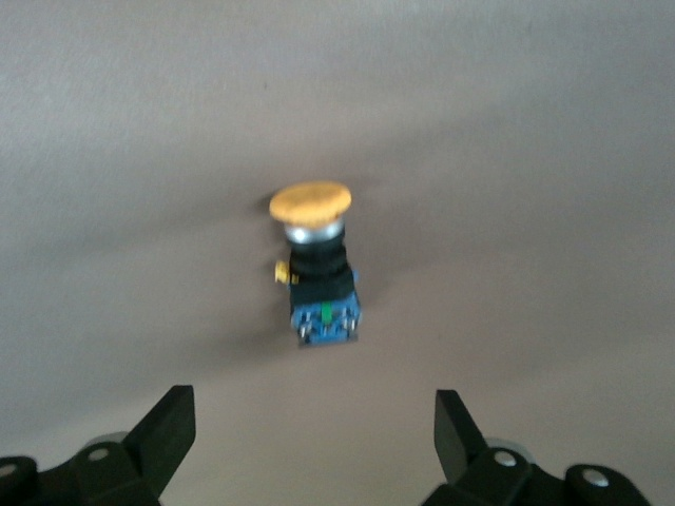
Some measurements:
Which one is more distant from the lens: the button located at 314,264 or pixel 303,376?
pixel 303,376
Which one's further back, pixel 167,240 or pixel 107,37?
pixel 167,240
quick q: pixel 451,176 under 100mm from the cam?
no
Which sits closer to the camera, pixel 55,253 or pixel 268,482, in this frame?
pixel 55,253
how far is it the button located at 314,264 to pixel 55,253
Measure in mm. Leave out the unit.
133
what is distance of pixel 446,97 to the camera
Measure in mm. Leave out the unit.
197
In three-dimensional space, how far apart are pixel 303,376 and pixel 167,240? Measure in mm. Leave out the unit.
115
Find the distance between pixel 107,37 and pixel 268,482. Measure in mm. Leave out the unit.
281
